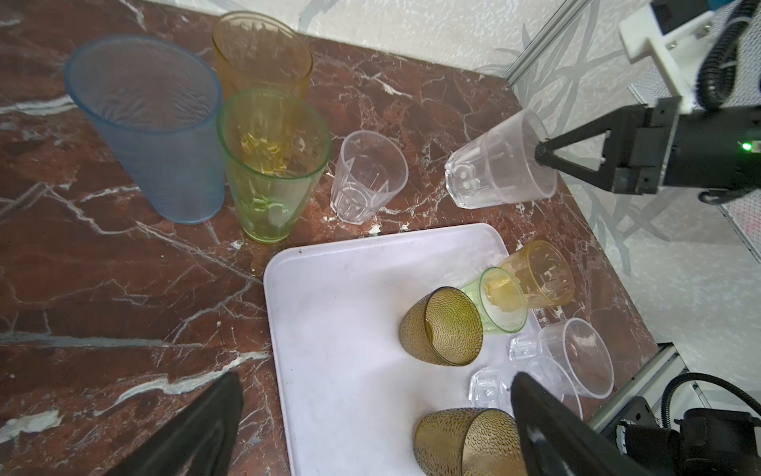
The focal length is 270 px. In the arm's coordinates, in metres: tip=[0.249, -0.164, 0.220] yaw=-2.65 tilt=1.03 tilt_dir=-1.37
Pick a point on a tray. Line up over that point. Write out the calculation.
Tray: at (358, 390)
Spot straight below the gripper: (290, 390)
Error right in the picture ≈ 0.071 m
Error up in the picture ≈ -0.002 m
Picture right, in the arm's axes = (cos(yaw), sin(yaw)) = (cos(-2.65), sin(-2.65)) = (-0.882, -0.472)
Picture up, in the arm's axes = (-sin(yaw), cos(yaw)) = (0.472, -0.882)
Move = error right · picture right + error up · picture up = 0.071 · (-0.882, -0.472) + (-0.002) · (0.472, -0.882) = (-0.064, -0.032) m
Goal = tip + move = (0.249, -0.164) + (-0.064, -0.032) = (0.185, -0.196) m
Length of the move = √((-0.064)² + (-0.032)²) = 0.072 m
Already lined up (within 0.02 m)? 0.072 ≥ 0.02, so no
